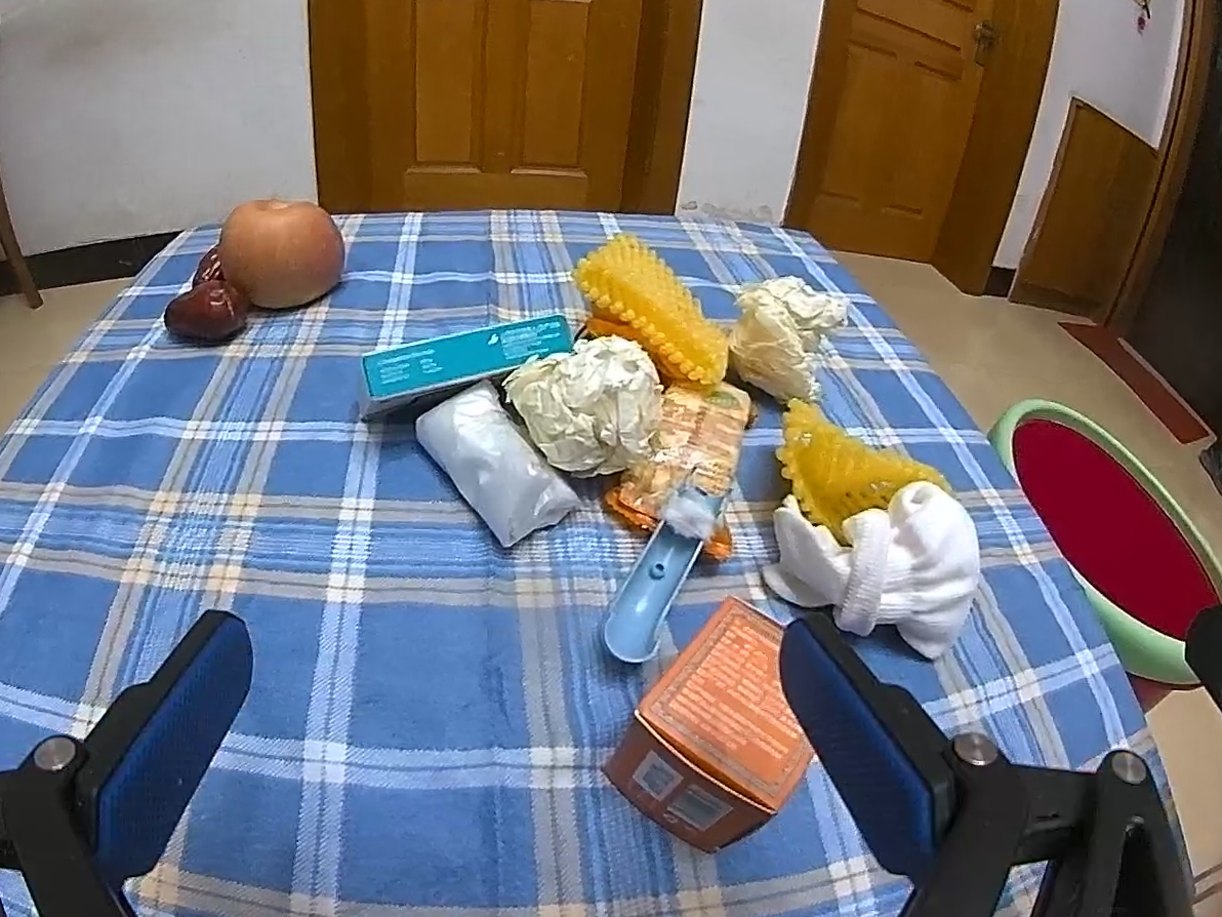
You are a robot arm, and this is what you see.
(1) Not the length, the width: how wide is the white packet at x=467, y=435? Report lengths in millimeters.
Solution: 31 mm
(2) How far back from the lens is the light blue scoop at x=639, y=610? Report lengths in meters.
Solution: 0.197 m
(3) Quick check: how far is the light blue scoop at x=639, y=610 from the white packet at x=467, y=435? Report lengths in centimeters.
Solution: 9.0 cm
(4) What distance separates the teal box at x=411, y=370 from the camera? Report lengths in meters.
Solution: 0.242 m
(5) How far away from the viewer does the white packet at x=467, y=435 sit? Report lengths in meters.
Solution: 0.235 m
